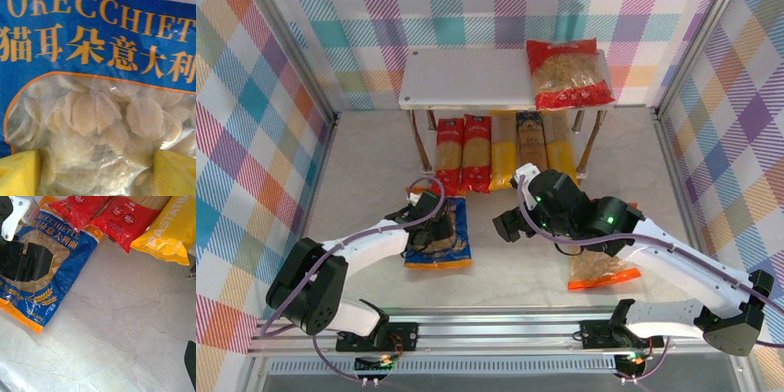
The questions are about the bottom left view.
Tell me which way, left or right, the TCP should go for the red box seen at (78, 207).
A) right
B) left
B
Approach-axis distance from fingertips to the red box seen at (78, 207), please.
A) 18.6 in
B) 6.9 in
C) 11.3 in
C
